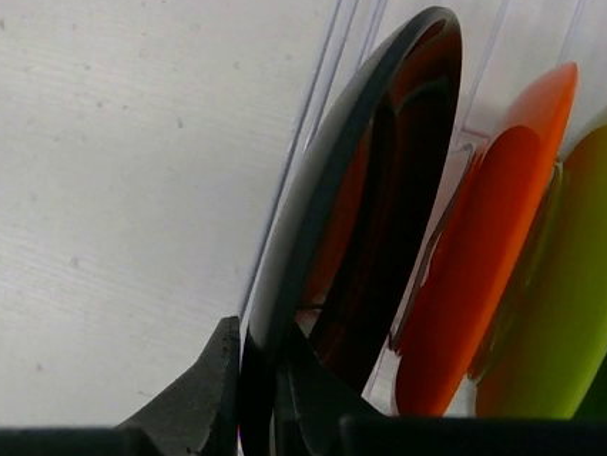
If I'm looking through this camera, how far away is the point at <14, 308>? 0.291 metres or so.
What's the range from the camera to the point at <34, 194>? 0.285 metres or so.
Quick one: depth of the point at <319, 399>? Depth: 0.090 metres.
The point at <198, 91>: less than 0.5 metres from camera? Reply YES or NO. YES.
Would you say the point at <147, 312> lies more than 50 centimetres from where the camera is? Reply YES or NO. NO.
